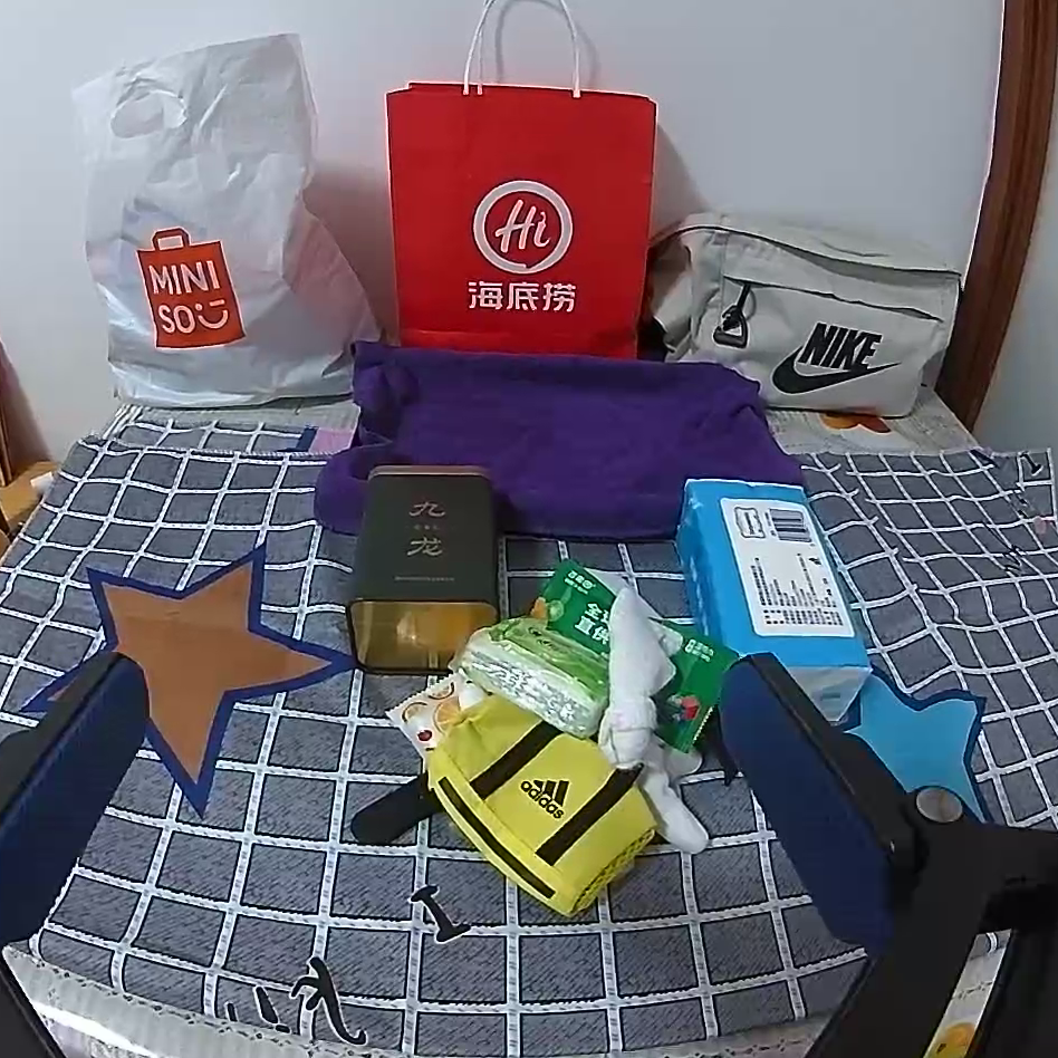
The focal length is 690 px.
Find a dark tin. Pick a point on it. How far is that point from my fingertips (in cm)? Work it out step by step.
Where the fingertips would meet: at (434, 641), depth ~ 13.1 cm
Dark tin: at (424, 570), depth ~ 36.2 cm
Forward = object depth - fingertip depth = 36.2 - 13.1 = 23.1 cm
Right of the fingertips ~ -0.6 cm
Down from the fingertips ~ 2.3 cm
Distance = sqrt(forward**2 + right**2 + down**2) = sqrt(23.1**2 + (-0.6)**2 + 2.3**2) = 23.2 cm
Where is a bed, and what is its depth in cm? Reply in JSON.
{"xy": [247, 894], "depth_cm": 26.6}
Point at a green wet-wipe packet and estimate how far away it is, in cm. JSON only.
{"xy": [538, 675], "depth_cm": 30.0}
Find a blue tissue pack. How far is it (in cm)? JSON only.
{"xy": [765, 582], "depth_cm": 35.5}
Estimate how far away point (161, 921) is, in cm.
24.6
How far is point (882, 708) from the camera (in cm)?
33.5
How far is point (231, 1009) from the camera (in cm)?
21.2
